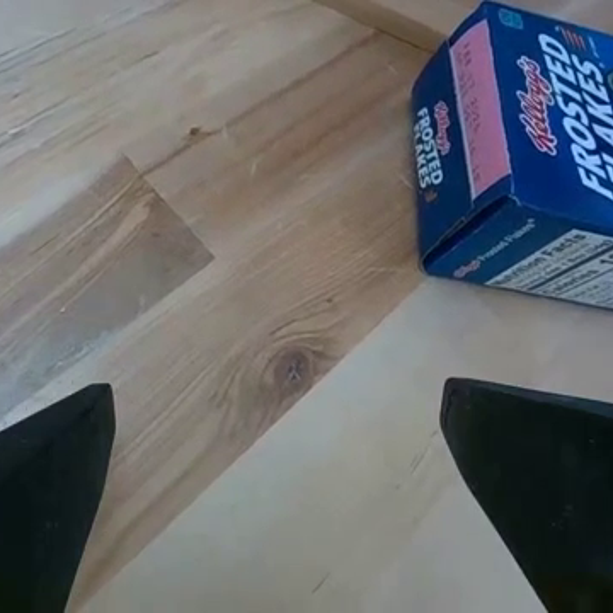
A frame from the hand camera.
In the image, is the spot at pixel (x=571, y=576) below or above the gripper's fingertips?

Below.

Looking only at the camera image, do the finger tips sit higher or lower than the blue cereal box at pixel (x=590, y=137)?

Lower.

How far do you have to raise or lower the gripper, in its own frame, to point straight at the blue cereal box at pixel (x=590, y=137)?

Up by 1.9 inches.

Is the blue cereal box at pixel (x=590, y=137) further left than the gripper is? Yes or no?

No

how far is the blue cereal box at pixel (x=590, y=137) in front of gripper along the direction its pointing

2.4 inches.

